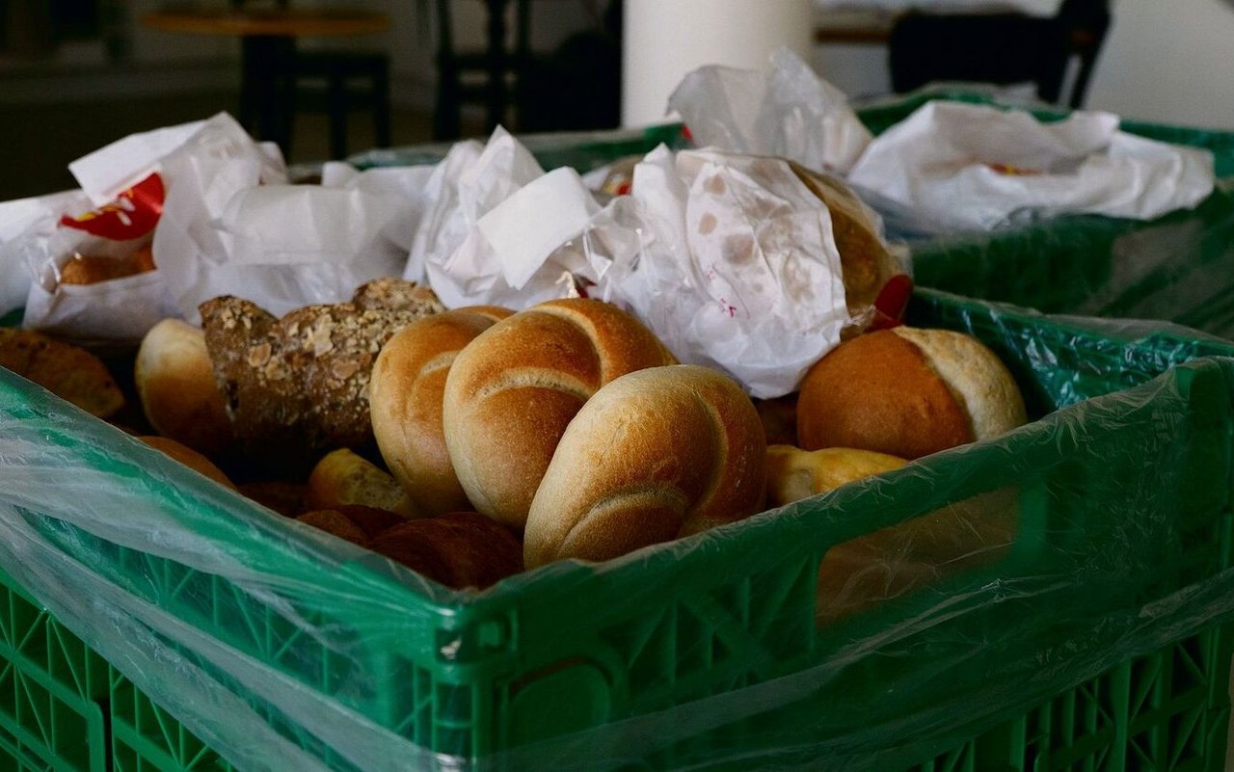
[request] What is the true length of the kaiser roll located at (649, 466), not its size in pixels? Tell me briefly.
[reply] Around 10.4 cm, longest side.
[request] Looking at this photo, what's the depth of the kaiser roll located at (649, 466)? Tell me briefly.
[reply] Roughly 86.3 cm.
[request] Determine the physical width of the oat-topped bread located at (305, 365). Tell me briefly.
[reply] Best guess: 8.2 cm.
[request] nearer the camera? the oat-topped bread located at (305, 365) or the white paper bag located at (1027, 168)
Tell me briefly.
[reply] the oat-topped bread
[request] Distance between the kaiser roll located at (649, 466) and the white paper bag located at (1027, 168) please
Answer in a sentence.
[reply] It comes to 66.2 cm.
